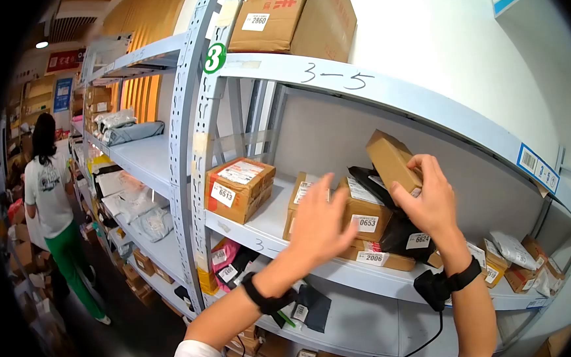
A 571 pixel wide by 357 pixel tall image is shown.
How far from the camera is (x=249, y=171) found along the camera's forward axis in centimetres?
48.7

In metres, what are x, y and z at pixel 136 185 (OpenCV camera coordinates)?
(-1.156, 0.040, 1.243)

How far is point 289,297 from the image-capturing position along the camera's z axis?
12.19 inches

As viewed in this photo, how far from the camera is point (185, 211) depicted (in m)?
0.541

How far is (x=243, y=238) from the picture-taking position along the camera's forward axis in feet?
1.464

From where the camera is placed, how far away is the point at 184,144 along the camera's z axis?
0.467 metres

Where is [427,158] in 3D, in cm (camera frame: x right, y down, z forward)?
(20.4, -3.0, 24.0)

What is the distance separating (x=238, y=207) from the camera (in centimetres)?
43.8

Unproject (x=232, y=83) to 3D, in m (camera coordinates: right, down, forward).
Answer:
(-0.137, -0.237, 0.454)

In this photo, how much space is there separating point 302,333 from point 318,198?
506mm

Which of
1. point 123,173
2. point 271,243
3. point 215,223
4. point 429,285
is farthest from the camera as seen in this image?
point 123,173

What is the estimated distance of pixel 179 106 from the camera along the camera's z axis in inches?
16.69

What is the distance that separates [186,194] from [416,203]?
0.549 metres

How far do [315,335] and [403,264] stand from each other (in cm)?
38.9

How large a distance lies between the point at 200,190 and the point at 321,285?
588 mm

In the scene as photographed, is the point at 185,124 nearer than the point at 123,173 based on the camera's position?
Yes

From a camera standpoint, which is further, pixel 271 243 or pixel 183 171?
pixel 183 171

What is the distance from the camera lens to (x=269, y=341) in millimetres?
682

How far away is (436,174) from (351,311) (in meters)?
0.628

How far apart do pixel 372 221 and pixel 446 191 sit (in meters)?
0.187

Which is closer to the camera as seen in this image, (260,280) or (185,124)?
(260,280)

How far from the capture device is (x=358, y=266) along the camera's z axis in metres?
0.369

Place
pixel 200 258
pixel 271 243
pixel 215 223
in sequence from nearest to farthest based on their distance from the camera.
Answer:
pixel 271 243
pixel 215 223
pixel 200 258
